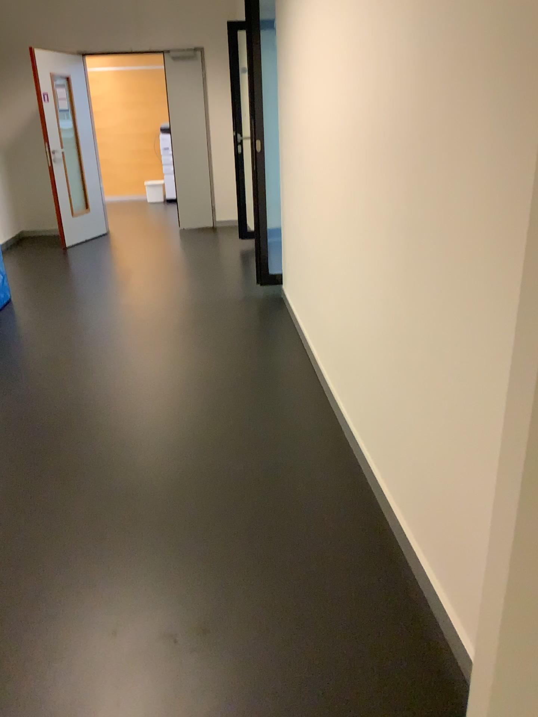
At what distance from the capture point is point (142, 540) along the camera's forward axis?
6.35 feet

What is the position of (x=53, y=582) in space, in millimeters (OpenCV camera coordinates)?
(-639, 691, 1773)

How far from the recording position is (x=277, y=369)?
319 centimetres

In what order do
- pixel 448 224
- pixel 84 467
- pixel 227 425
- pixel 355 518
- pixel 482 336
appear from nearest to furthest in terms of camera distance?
pixel 482 336, pixel 448 224, pixel 355 518, pixel 84 467, pixel 227 425

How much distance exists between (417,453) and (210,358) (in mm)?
1865

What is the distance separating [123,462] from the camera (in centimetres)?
239

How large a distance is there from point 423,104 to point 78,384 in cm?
228

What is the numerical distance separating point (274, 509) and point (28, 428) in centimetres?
128

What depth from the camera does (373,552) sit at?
6.04 feet

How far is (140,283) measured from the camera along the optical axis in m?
4.97

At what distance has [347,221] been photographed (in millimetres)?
2305

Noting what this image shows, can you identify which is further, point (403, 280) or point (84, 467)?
point (84, 467)

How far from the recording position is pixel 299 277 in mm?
3477

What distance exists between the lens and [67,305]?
4.43m

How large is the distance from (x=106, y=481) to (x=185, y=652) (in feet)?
2.92

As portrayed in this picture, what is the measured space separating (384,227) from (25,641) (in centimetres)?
156

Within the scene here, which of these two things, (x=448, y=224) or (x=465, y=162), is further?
(x=448, y=224)

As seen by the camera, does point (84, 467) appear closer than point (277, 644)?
No

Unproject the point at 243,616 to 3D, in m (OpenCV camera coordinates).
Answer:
(-0.07, 0.73, 1.62)

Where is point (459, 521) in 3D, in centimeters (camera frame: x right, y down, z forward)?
(45, 40, 140)

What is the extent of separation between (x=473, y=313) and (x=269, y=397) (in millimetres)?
1725

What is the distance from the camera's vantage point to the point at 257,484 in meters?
2.21

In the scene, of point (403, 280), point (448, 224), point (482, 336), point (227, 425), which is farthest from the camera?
point (227, 425)
